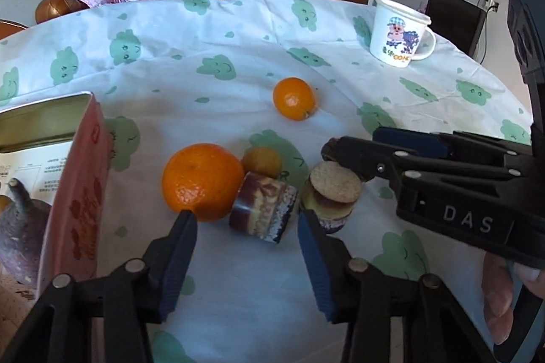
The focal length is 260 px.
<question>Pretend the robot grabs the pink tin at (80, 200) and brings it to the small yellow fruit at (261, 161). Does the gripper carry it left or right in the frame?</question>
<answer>right</answer>
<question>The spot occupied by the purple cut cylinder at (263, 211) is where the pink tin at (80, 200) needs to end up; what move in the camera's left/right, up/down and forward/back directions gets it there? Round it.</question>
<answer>right: 0.10 m, down: 0.00 m, forward: 0.01 m</answer>
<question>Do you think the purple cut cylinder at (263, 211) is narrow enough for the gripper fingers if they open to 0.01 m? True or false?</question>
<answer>false</answer>
